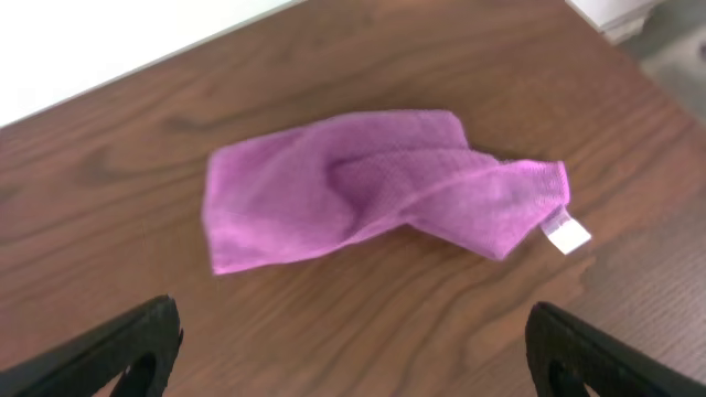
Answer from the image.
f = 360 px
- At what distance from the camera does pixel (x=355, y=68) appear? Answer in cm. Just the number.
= 31.7
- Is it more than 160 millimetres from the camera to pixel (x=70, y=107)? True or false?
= True.
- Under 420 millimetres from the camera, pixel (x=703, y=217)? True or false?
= True.
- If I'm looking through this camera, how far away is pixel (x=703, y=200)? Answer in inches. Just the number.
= 10.6
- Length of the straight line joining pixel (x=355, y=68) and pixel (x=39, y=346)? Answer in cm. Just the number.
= 31.6
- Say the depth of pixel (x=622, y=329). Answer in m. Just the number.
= 0.239
